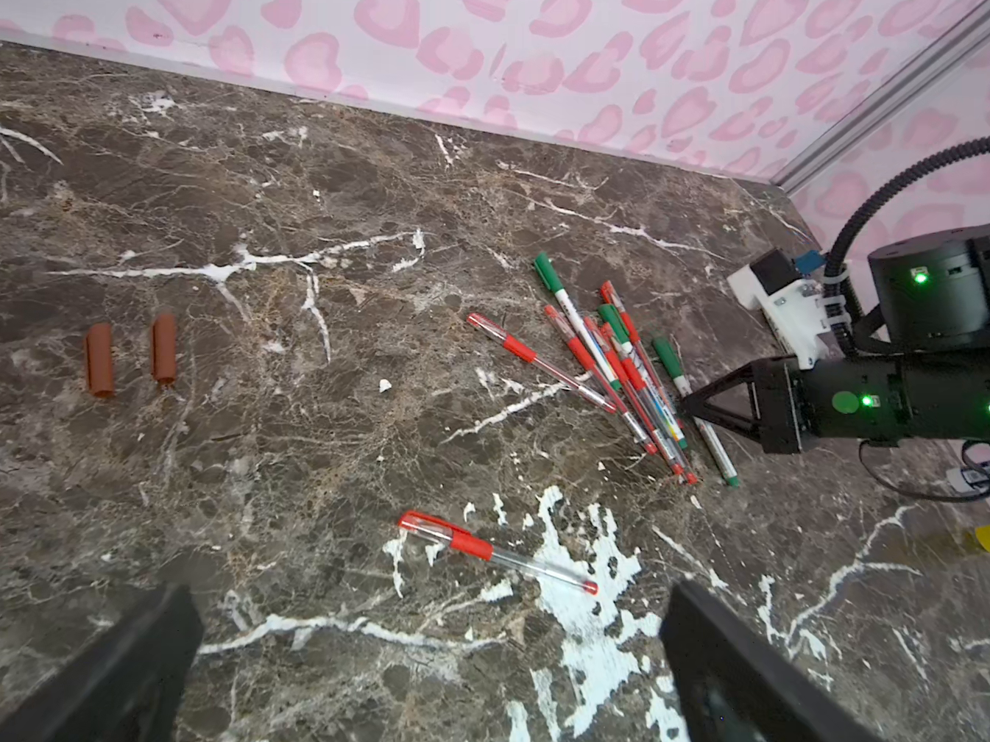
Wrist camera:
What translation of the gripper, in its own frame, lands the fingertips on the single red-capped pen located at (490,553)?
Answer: 46 mm to the right; 185 mm down; 167 mm forward
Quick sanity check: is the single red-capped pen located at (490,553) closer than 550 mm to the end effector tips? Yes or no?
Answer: Yes
